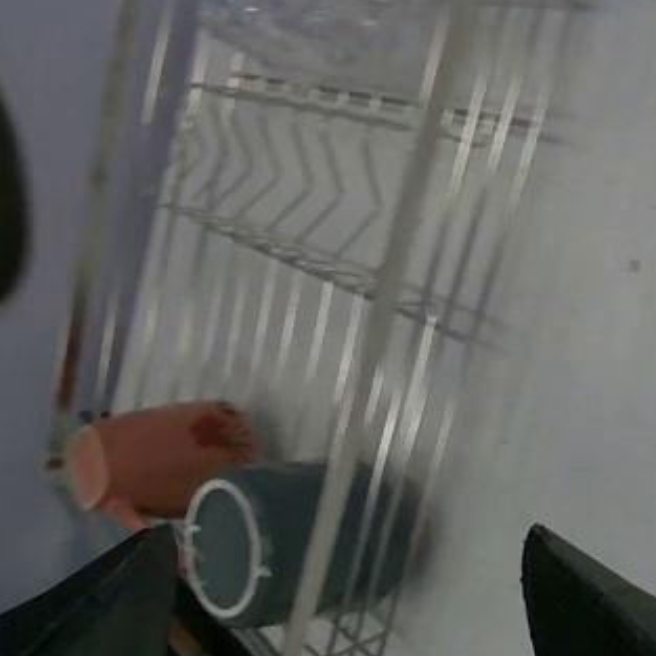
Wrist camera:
Prompt: Starting from the centre of the picture, which direction leads toward the orange-red cup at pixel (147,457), right or left?
Response: Left.

Prompt: If only the left half of the picture were kept, would the orange-red cup be cropped out?
Response: No.

